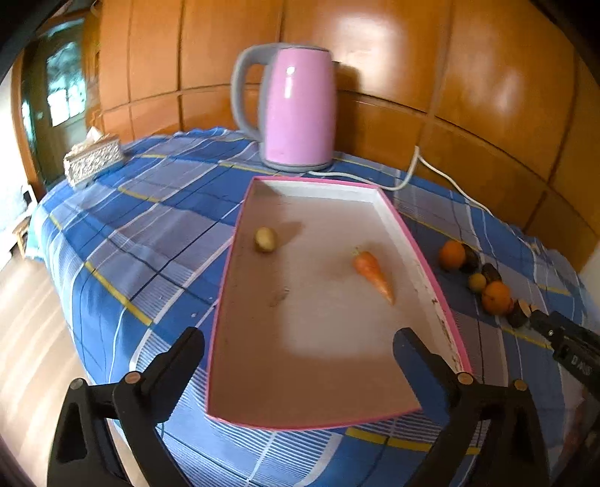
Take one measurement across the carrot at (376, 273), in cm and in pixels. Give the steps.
Physical span ≈ 5.1 cm
Endpoints: (354, 253), (392, 289)
Span in pixels = √((392 - 354)² + (289 - 253)²) = 52 px
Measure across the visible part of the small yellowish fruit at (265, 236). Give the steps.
Physical span ≈ 2.5 cm
Endpoints: (265, 227), (265, 252)
Span in pixels = 252 - 227 = 25 px
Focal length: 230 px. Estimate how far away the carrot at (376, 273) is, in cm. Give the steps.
Depth = focal length × physical span / span in pixels = 230 × 5.1 / 52 = 22.6 cm
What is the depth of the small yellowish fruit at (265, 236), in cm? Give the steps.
Depth = focal length × physical span / span in pixels = 230 × 2.5 / 25 = 23.0 cm
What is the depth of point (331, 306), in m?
0.194
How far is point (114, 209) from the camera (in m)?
0.293
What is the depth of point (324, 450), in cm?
11.6
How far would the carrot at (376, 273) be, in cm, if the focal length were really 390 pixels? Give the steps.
Depth = focal length × physical span / span in pixels = 390 × 5.1 / 52 = 38.2 cm
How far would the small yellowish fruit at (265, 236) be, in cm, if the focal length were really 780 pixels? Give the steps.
Depth = focal length × physical span / span in pixels = 780 × 2.5 / 25 = 78.0 cm
